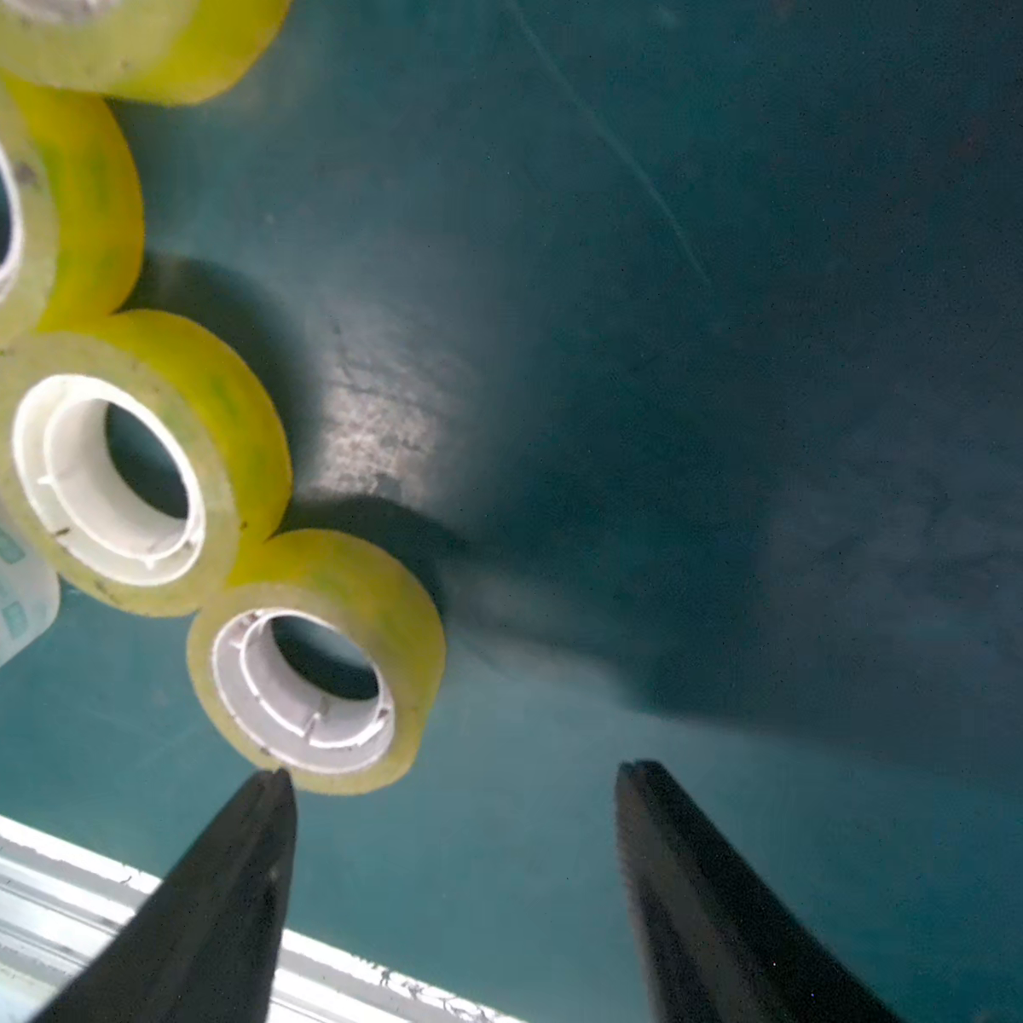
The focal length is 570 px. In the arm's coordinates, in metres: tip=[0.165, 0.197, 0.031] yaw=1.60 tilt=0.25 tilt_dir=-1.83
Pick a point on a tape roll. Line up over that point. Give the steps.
Tape roll: at (397, 620)
Where the gripper would land: (471, 708)
Gap right in the image ~ -0.011 m
Gap up in the image ~ 0.026 m
Image right, in the arm's axes = (cos(yaw), sin(yaw)) = (cos(1.60), sin(1.60)) = (-0.029, 1.000)
Image up, in the arm's axes = (-sin(yaw), cos(yaw)) = (-1.000, -0.029)
Move = gap right * image right + gap up * image up = -0.011 * (-0.029, 1.000) + 0.026 * (-1.000, -0.029) = (-0.026, -0.012) m
Goal = tip + move = (0.165, 0.197) + (-0.026, -0.012) = (0.139, 0.185) m
Length of the move = sqrt((-0.026)**2 + (-0.012)**2) = 0.029 m
Already lined up (within 0.02 m)? 0.029 >= 0.02, so no
